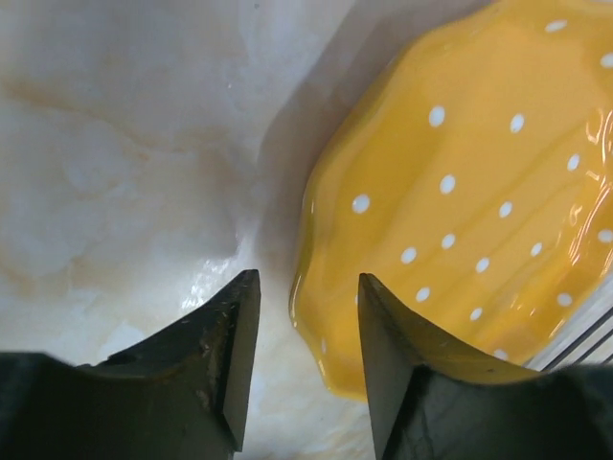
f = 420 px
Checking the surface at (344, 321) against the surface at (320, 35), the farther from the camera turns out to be the surface at (344, 321).
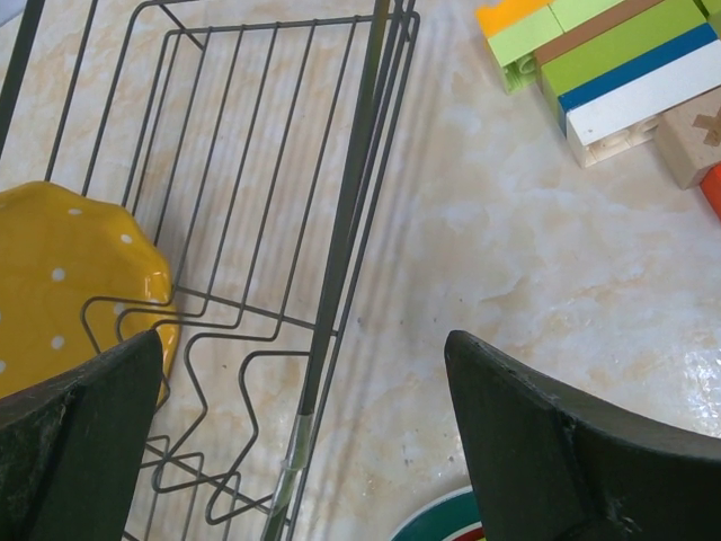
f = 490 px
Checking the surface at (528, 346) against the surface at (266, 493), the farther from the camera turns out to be the surface at (266, 493).
